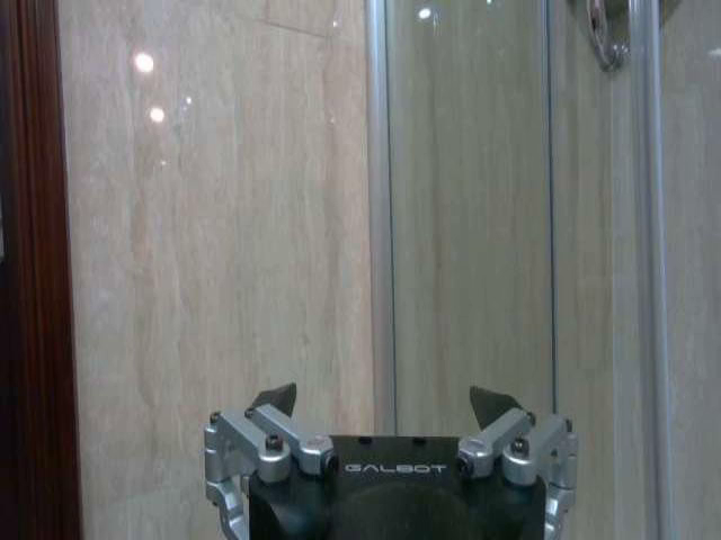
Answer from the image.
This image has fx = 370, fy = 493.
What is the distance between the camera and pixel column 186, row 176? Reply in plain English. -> Looking through the camera, pixel column 186, row 176 is about 0.621 m away.
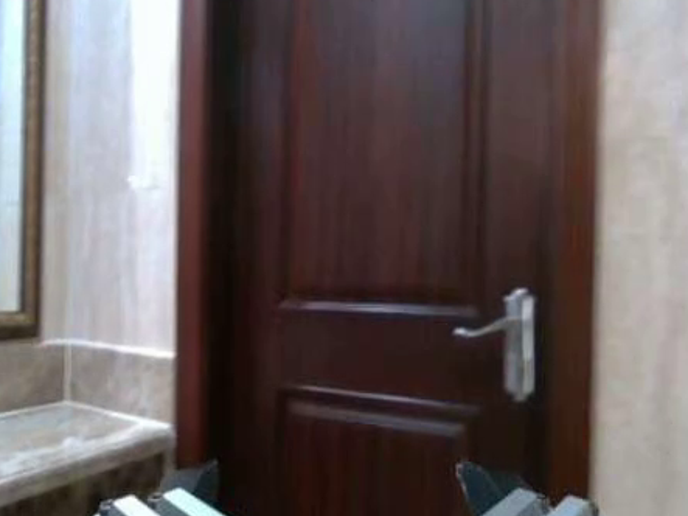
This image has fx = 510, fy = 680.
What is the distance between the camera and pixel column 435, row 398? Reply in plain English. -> Looking through the camera, pixel column 435, row 398 is about 1.002 m away.
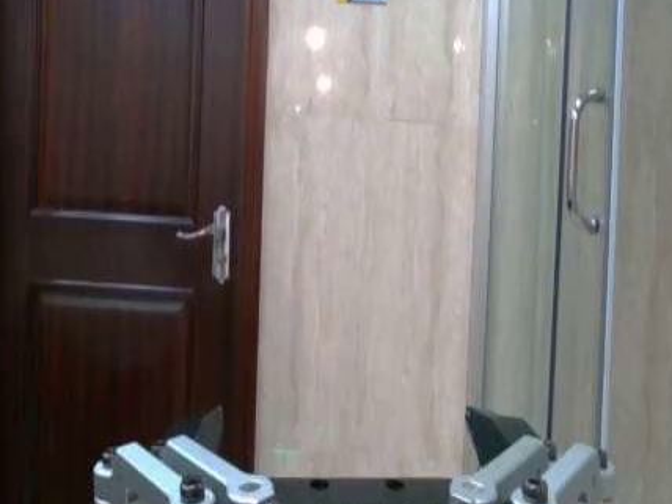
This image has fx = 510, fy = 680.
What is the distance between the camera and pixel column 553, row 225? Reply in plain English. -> Looking through the camera, pixel column 553, row 225 is about 0.911 m away.
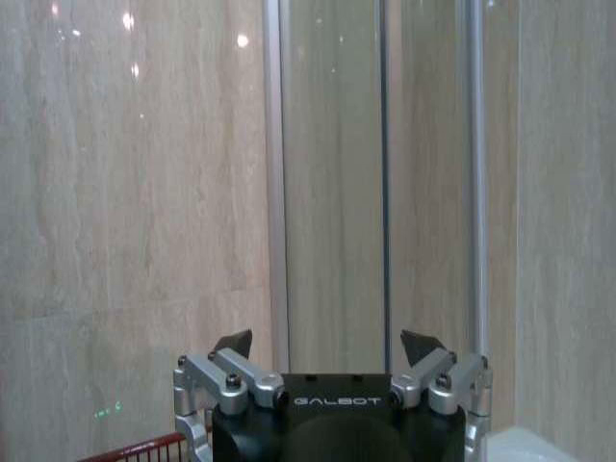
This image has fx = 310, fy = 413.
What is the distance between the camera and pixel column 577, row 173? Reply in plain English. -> Looking through the camera, pixel column 577, row 173 is about 0.900 m away.
